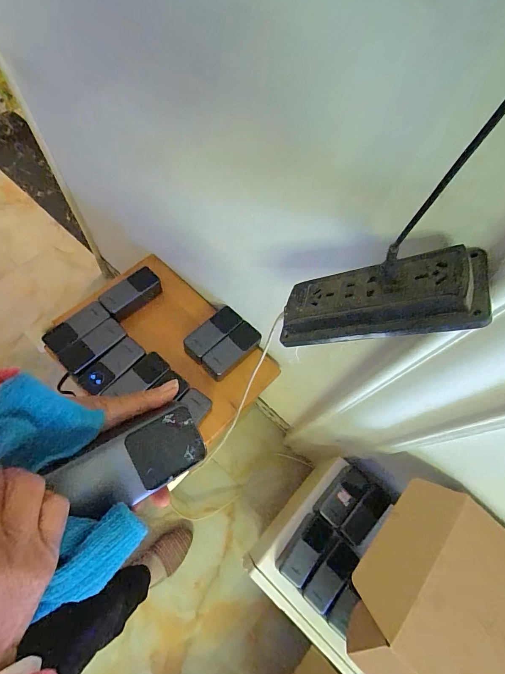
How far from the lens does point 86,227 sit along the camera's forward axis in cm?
111.5

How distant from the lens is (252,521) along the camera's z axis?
0.98 m

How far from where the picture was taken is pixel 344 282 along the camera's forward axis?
33.2 centimetres

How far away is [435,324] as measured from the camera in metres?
0.28

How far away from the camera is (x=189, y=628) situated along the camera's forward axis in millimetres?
886

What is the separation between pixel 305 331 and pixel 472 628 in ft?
1.71

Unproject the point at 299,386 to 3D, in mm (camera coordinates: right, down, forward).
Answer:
(127, 135, 906)

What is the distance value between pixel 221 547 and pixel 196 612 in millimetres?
171

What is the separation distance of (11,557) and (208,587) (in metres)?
0.97

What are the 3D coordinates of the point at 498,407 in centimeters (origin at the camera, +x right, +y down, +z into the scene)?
(27.1, 7.8, 37.0)

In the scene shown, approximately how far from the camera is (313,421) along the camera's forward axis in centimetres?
78.2

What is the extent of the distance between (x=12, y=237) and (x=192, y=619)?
149.7 cm

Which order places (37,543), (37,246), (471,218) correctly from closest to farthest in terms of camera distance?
(37,543)
(471,218)
(37,246)

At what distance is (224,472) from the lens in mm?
1062

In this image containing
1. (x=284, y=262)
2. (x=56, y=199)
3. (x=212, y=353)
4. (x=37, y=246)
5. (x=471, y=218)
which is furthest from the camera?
(x=56, y=199)

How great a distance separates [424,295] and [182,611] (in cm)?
106.8

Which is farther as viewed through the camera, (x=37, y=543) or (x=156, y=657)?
(x=156, y=657)

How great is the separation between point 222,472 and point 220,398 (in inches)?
18.59

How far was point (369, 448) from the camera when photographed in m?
0.68

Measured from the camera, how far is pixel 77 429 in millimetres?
244

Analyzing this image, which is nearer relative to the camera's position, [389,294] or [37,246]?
[389,294]

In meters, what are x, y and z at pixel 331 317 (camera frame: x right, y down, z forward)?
(0.076, -0.018, 0.321)

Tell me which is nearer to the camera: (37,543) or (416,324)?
(37,543)
